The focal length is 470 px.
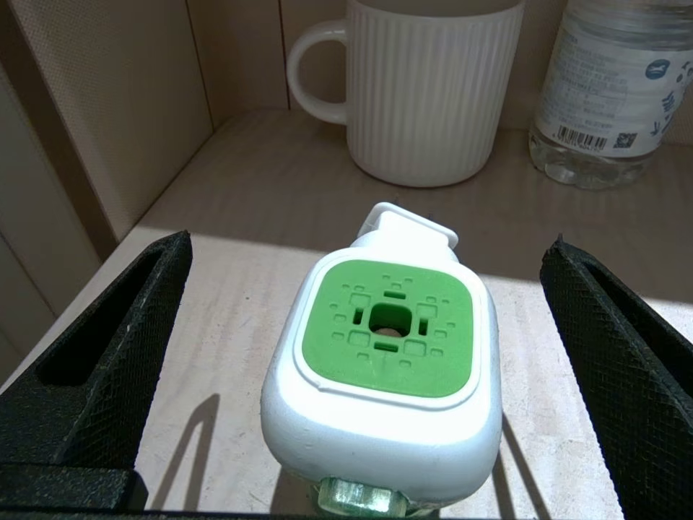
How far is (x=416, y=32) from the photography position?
0.21 metres

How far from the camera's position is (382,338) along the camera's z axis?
9.8 centimetres

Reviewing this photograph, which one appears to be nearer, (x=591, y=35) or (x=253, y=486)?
(x=253, y=486)

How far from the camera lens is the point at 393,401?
8.8 centimetres

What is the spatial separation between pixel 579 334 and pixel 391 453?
2.02 inches

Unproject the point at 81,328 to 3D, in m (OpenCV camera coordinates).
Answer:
(-0.050, 0.013, 0.085)

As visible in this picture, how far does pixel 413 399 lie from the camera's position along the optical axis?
0.09m

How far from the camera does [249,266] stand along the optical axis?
0.23 m

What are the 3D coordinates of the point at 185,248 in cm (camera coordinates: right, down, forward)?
(-4.0, -0.3, 11.6)

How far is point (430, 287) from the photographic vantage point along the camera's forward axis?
0.354 feet

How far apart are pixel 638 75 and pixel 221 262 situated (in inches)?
8.57

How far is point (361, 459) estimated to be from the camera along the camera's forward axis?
0.286 feet

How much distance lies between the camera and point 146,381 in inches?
3.61

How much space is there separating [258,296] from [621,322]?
15.4 centimetres

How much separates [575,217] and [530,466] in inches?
5.82

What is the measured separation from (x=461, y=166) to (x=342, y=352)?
7.83 inches

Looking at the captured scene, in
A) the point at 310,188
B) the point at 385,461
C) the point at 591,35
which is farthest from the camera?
the point at 310,188

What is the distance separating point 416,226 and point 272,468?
9.6 centimetres

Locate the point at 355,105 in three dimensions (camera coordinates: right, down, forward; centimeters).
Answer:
(0.5, -8.4, 25.8)

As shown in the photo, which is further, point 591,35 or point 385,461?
point 591,35

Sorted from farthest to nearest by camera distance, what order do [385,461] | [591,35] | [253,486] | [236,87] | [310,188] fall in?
[236,87] → [310,188] → [591,35] → [253,486] → [385,461]

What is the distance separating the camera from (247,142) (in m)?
0.31

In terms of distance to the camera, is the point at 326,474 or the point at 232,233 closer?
the point at 326,474
